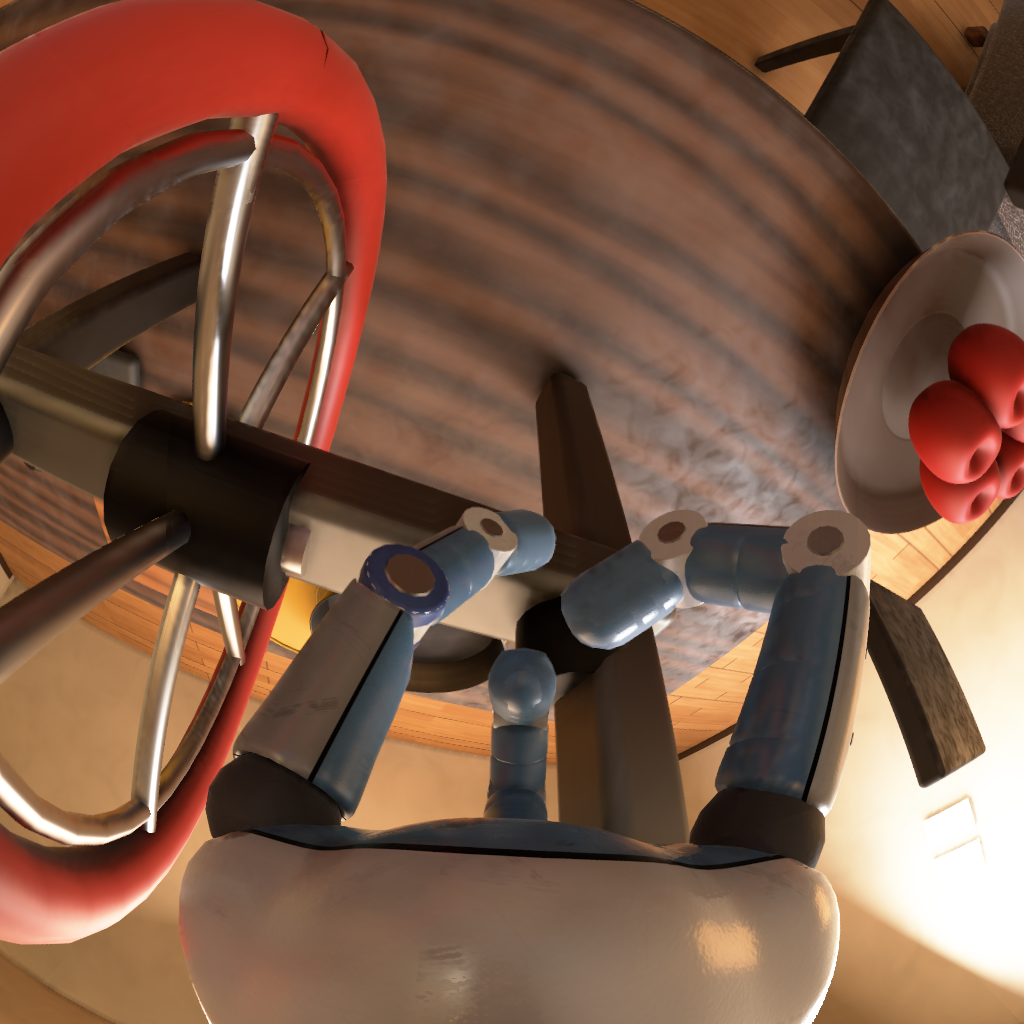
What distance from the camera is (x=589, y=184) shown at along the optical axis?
0.814 feet

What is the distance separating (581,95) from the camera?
0.20 meters

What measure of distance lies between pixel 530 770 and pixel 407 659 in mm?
73

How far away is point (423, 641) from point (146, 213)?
24.31 inches

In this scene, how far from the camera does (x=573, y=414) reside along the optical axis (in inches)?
11.44

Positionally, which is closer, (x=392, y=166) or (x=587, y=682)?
(x=587, y=682)

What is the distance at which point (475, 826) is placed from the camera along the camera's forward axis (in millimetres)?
30

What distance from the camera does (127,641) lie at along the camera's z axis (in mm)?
2311

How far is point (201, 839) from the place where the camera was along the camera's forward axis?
1.75 metres

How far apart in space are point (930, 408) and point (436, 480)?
466mm

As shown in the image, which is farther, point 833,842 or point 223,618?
point 833,842

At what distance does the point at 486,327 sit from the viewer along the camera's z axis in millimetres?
324

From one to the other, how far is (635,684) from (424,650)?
0.53 meters

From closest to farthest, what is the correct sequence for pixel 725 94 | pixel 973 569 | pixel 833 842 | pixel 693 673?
pixel 725 94 < pixel 693 673 < pixel 973 569 < pixel 833 842

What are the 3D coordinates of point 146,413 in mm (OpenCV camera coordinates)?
(-142, -38, 127)

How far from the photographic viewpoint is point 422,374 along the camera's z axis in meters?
0.35

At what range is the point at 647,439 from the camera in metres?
0.39

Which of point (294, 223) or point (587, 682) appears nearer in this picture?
point (587, 682)

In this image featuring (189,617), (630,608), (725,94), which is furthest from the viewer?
(725,94)

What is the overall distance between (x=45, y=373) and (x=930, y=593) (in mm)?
3149

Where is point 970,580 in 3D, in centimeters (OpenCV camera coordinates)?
(254.8, 38.1, 147.2)

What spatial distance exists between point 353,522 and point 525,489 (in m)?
0.29

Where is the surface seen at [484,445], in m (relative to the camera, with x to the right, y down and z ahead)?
(-0.025, -0.061, 0.398)
